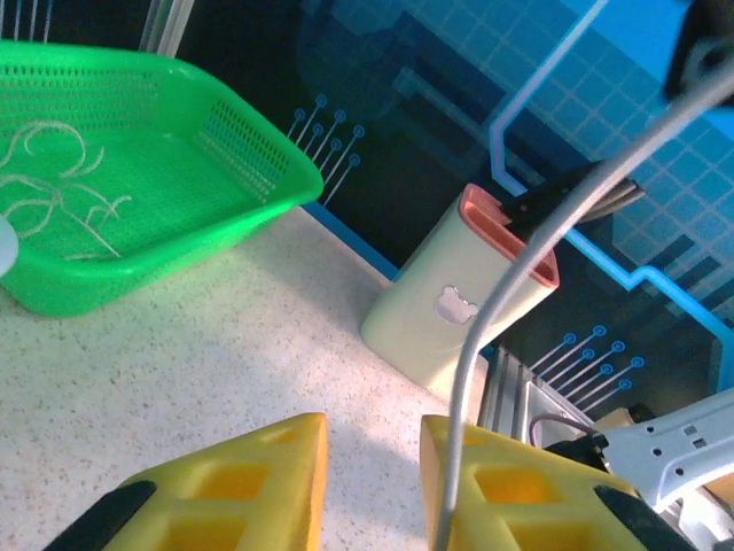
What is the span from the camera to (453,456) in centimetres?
6.9

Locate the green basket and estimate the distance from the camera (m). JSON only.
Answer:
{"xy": [229, 172], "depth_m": 0.608}

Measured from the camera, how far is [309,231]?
0.645 meters

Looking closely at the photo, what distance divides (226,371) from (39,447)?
0.149m

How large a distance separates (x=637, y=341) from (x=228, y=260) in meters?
0.583

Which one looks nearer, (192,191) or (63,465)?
(63,465)

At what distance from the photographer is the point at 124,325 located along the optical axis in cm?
38.2

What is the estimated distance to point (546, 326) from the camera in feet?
2.262

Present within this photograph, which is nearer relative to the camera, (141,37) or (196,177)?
(196,177)

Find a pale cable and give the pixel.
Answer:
(539, 241)

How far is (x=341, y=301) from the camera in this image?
57.7 cm

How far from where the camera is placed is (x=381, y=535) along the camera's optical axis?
38.1 centimetres

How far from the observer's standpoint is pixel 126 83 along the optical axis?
50.9 cm

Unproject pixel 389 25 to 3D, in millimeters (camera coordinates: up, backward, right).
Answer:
(334, -596, 30)

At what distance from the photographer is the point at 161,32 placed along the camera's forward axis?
2.241ft

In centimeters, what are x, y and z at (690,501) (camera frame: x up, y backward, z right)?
(-36.4, -71.2, 52.2)

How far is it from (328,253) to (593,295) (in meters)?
0.389

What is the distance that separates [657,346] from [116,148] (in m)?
0.771
